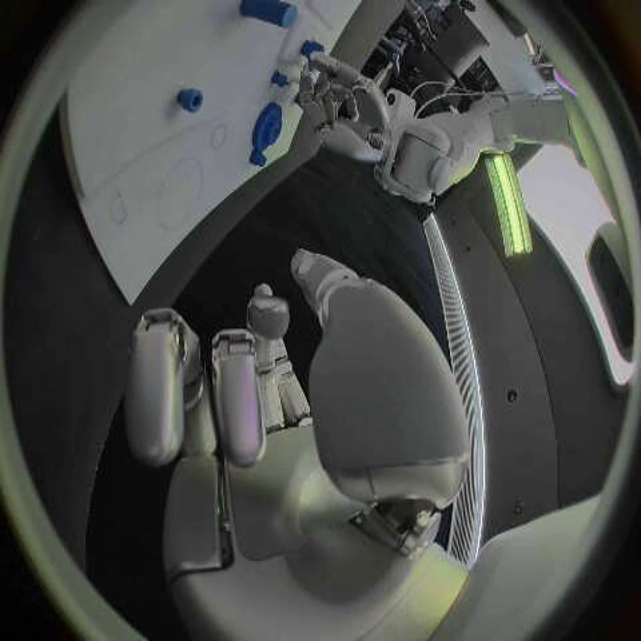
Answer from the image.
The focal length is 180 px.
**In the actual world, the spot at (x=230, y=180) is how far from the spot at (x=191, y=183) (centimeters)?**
Close to 8cm.

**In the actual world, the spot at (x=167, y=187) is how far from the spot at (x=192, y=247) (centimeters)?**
Close to 12cm.

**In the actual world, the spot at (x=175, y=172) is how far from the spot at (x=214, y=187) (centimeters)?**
Close to 8cm.

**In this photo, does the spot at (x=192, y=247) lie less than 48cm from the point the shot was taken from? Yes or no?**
yes

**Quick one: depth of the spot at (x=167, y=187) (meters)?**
The spot at (x=167, y=187) sits about 0.11m away.

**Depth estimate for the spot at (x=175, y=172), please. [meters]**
Depth: 0.11m.

